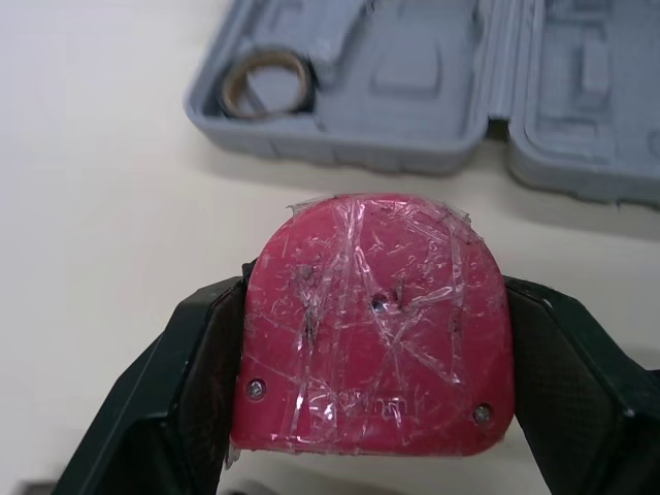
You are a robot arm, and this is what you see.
1. Estimate how far from the lens the surface at (469, 298) is. Give it in cm. Answer in JSON.
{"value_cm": 8.4}
2. Report the depth value at the red tape measure @ (377, 309). Give it in cm. Answer in JSON.
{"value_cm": 8.4}
3. Can you tell how far the surface at (447, 226) is from the camera (cm)? Answer in JSON.
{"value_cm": 9.1}
4. How far off is the surface at (444, 235) from whoever took this picture (cm)? Answer in JSON.
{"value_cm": 9.0}
5. What distance separates the surface at (444, 235) from the red tape measure @ (377, 309) (cm)? Answer in JSON.
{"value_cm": 2.3}
6. Estimate depth: the surface at (221, 192). Give it in cm. Answer in JSON.
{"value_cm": 16.8}
7. what depth is the surface at (406, 118) at
Give it in cm. Answer in JSON.
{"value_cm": 16.4}
8. How far into the scene is the surface at (401, 189), counting from the camera (cm)? Answer in JSON.
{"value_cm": 15.7}
